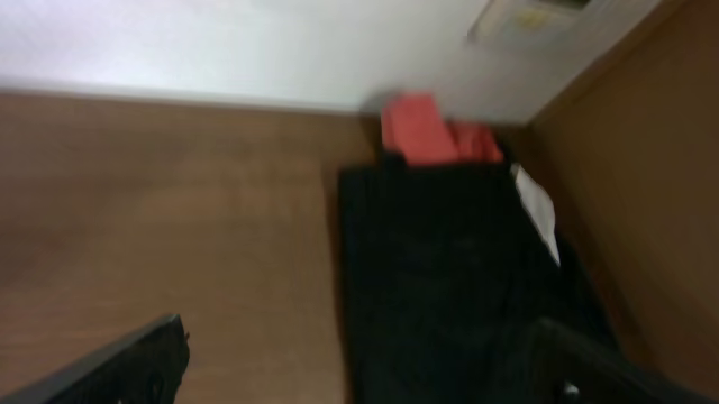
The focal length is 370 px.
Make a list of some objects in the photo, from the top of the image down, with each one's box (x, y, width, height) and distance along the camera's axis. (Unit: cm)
1. red cloth: [382, 94, 121, 71], 45.2 cm
2. black cloth: [339, 164, 277, 240], 38.4 cm
3. white cloth: [512, 164, 47, 101], 48.6 cm

